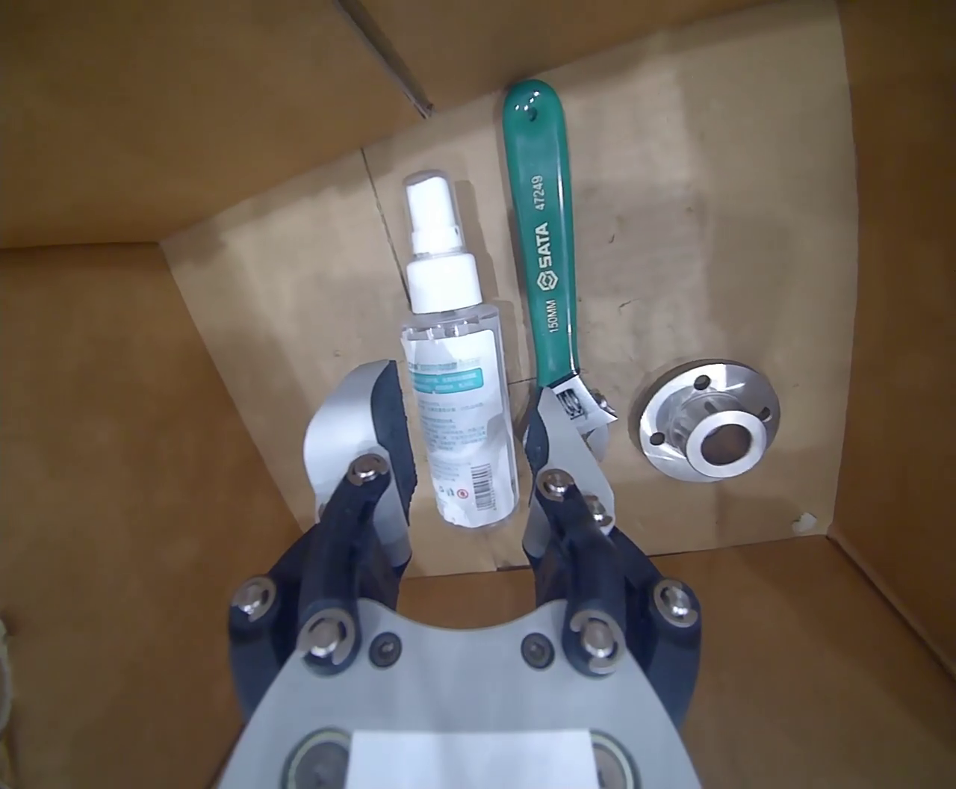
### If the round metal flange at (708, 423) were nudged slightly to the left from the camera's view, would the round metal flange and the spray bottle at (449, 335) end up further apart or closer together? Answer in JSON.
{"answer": "closer together"}

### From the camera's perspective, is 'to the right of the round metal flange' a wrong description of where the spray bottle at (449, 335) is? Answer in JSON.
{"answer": "yes"}

